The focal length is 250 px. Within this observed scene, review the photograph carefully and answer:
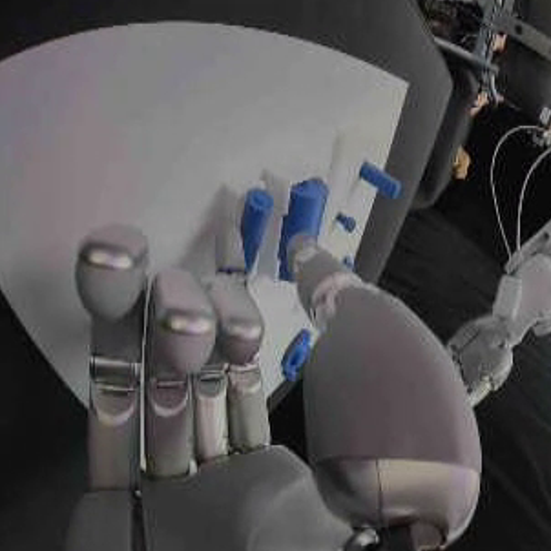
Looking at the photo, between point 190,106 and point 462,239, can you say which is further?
point 462,239

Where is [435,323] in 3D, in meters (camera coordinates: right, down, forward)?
(0.935, 0.206, 1.251)

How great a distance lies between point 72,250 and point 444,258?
7.156ft

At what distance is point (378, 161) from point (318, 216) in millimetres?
181

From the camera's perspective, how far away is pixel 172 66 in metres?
0.084

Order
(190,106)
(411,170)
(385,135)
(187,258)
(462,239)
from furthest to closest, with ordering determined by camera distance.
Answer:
(462,239) → (411,170) → (385,135) → (187,258) → (190,106)

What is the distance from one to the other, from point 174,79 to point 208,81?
0.017 meters

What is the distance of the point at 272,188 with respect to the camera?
15.4 cm

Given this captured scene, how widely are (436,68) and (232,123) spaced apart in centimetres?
42.7

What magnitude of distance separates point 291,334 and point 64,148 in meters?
0.292

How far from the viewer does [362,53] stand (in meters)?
0.167

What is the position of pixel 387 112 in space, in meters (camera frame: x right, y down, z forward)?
(0.127, -0.150, 0.243)

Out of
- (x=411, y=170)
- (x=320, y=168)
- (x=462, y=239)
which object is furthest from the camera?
(x=462, y=239)

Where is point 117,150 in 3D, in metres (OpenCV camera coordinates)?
(-0.063, -0.042, 0.083)

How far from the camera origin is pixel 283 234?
16.5 centimetres

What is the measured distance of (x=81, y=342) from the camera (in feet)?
0.332

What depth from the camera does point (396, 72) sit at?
0.221 meters

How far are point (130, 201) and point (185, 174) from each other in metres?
0.029

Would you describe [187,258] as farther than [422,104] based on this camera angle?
No

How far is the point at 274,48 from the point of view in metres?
0.114

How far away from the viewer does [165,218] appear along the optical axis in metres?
0.114

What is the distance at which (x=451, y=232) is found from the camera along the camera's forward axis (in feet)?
6.763

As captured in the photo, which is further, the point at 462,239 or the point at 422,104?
the point at 462,239
